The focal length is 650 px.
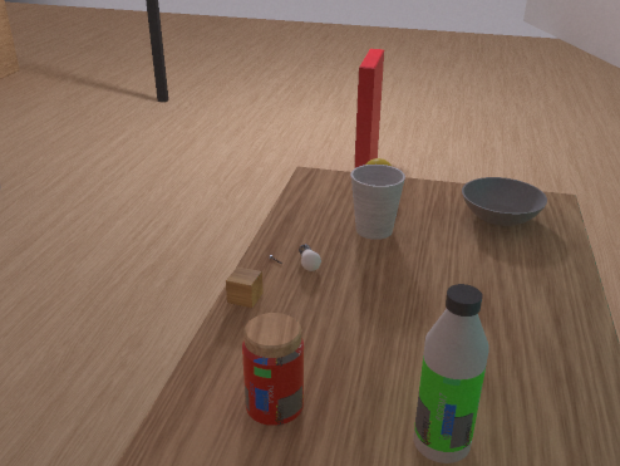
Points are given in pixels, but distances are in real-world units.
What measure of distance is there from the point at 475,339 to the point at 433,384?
0.059m

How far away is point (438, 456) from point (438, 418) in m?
0.047

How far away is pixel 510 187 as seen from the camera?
108.1 centimetres

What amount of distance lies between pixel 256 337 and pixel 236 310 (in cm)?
21.5

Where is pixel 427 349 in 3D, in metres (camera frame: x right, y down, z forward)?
(0.104, 0.103, 0.571)

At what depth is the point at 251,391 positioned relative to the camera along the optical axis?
0.634 metres

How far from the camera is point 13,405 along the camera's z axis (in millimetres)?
1549

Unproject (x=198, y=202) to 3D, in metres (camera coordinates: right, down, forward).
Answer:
(-0.418, -0.113, 2.475)

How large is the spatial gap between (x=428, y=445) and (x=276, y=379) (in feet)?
0.513

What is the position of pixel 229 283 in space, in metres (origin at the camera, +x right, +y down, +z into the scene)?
(-0.101, 0.063, 0.820)

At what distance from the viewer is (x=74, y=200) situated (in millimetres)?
2485

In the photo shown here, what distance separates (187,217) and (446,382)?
189.9 centimetres

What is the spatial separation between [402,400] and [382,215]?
1.114 feet

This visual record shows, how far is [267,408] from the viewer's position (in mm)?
635

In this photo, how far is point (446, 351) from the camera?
0.554 metres

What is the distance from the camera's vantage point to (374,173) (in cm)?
99.9

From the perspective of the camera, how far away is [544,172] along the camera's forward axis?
108.32 inches

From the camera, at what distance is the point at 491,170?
2769 millimetres
